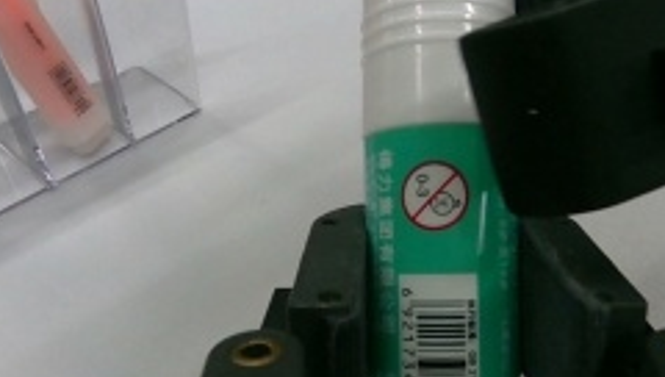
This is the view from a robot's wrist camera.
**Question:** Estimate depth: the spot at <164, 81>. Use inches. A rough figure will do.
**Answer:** 12 inches, roughly.

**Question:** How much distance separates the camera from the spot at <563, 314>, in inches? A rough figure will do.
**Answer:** Around 3 inches.

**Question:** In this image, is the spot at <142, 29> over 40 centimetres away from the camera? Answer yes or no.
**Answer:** no

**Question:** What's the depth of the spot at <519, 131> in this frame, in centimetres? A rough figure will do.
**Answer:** Estimated at 6 centimetres.

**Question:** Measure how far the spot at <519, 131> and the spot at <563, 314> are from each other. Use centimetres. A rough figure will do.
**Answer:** approx 2 centimetres

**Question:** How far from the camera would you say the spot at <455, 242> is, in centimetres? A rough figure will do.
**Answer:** The depth is 7 centimetres.

